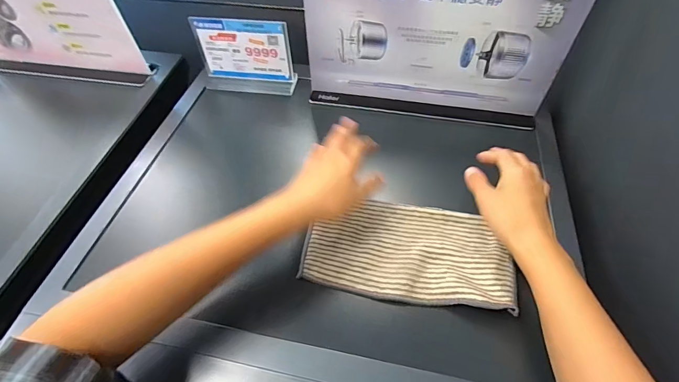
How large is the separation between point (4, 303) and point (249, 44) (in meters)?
0.46

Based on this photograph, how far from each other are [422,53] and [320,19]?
151mm

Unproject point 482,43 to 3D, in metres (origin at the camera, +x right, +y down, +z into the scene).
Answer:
(0.193, -0.198, 0.482)

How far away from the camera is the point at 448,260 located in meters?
0.40

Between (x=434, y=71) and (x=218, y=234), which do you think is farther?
(x=434, y=71)

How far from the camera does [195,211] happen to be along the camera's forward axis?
0.57m

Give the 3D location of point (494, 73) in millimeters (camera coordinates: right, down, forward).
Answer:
(221, -167, 510)

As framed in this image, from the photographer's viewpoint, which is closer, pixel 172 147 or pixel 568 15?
pixel 568 15

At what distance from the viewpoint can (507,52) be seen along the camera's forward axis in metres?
0.48

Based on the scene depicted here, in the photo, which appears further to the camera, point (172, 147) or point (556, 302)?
point (172, 147)

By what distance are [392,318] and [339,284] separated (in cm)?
7.9

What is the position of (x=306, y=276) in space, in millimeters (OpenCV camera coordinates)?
(-37, 94, 398)

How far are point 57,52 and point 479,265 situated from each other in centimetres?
79.0

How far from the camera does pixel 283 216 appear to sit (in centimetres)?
33.9

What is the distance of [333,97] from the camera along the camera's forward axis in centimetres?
59.2

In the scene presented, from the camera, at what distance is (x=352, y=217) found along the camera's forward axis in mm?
440

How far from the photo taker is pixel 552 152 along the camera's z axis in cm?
50.3

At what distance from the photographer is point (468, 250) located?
40.6 cm

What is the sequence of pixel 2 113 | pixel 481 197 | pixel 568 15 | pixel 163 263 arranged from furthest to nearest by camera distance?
pixel 2 113 > pixel 568 15 > pixel 481 197 > pixel 163 263

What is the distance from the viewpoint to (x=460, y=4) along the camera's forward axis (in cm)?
45.0

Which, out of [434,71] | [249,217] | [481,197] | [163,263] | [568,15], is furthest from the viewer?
[434,71]

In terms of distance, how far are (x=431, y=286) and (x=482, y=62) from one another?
12.71 inches
